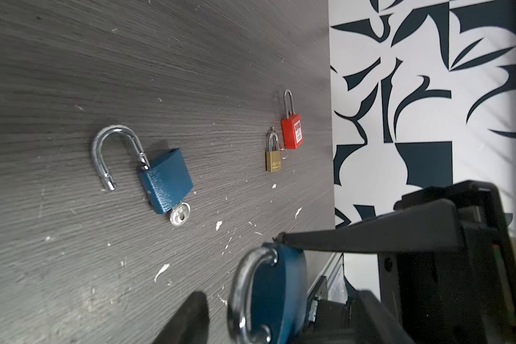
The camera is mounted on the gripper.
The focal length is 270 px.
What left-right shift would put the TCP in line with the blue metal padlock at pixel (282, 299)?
0.3 cm right

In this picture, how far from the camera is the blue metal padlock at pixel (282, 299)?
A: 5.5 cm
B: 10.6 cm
B

